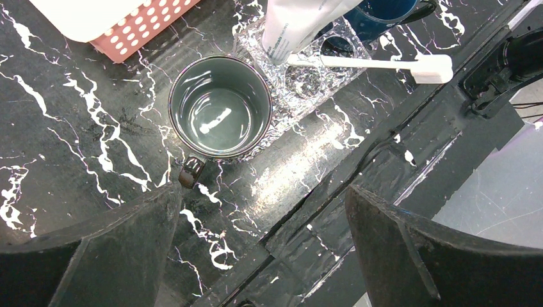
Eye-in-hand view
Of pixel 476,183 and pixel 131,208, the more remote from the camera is pixel 476,183.
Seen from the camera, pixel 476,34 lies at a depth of 40.3 cm.
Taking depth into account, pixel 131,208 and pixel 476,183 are 45.5 cm apart.
